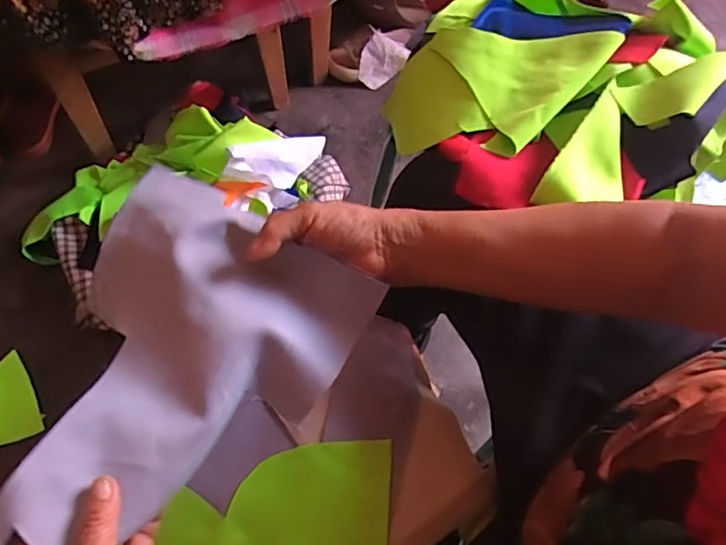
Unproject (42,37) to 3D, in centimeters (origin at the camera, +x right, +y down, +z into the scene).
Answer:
(-43.9, -32.2, 76.4)

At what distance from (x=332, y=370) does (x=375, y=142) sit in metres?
0.815

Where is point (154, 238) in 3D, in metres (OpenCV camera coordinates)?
(-0.157, -0.025, 0.421)

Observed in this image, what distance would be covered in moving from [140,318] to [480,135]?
1.110 ft

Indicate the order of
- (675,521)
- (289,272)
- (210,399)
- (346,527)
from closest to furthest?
(675,521)
(210,399)
(289,272)
(346,527)

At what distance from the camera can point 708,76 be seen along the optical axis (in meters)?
0.493

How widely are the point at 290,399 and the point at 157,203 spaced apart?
7.11 inches

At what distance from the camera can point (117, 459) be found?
1.188 feet

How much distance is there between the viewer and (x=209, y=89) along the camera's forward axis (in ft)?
3.320

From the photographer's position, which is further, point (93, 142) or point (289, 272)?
point (93, 142)

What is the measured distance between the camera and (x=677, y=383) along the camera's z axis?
0.411m

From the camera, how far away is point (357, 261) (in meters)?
0.413

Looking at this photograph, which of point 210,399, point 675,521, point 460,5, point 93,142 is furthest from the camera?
point 93,142

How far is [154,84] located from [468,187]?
3.032 feet

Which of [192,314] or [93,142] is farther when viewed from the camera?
[93,142]

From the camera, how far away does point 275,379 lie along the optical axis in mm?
415

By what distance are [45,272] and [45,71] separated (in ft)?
1.080

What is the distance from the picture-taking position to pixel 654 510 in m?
0.318

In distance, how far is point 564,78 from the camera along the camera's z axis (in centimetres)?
52.3

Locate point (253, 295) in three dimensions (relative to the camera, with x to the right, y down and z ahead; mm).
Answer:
(-81, 17, 416)

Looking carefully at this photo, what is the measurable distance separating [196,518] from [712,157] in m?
0.585

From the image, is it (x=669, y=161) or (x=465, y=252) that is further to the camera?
(x=669, y=161)

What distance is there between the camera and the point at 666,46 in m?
0.558
